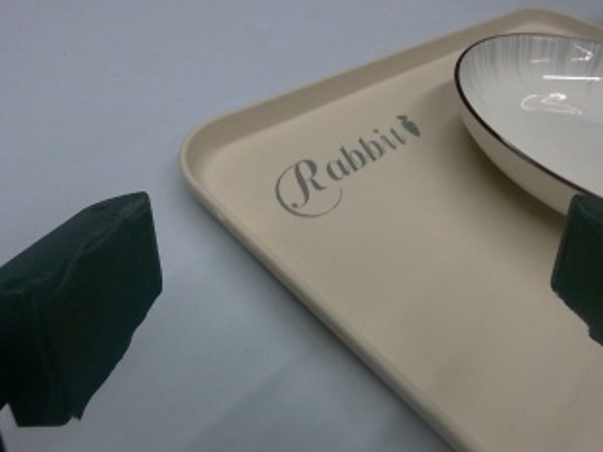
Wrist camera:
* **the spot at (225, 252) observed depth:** 16 centimeters
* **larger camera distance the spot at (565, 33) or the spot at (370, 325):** the spot at (565, 33)
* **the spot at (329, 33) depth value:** 31 centimeters
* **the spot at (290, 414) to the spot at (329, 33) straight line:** 28 centimeters
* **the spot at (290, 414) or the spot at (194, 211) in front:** the spot at (290, 414)
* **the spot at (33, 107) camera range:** 21 centimeters
